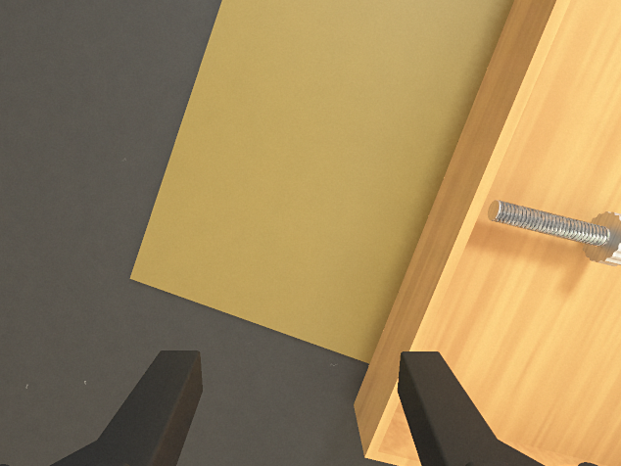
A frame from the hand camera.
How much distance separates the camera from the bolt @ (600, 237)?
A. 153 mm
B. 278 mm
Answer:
A
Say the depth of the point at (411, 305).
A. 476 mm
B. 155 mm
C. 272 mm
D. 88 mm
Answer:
B
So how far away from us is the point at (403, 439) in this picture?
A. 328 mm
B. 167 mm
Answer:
B
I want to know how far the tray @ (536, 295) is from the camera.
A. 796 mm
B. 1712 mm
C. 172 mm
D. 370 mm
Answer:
C
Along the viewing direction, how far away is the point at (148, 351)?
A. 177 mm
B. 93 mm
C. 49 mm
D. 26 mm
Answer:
A
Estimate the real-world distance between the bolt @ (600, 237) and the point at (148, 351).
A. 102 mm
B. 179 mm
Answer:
B
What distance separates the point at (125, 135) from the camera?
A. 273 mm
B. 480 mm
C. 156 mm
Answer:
C
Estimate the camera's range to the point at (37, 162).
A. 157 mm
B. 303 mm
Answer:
A
